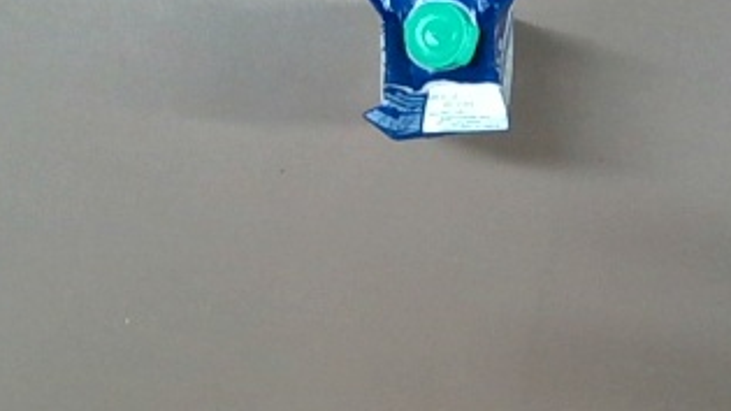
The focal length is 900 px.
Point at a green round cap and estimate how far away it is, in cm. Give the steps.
Pixel: (439, 24)
Edge pixels: (404, 34), (479, 34)
Apparent span = 479 - 404 = 75 px
Real span ≈ 3.4 cm
Distance = focal length × real span / apparent span = 900 × 3.4 / 75 = 40.8 cm
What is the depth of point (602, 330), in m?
0.632
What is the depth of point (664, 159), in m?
0.614
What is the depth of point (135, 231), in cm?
62.6
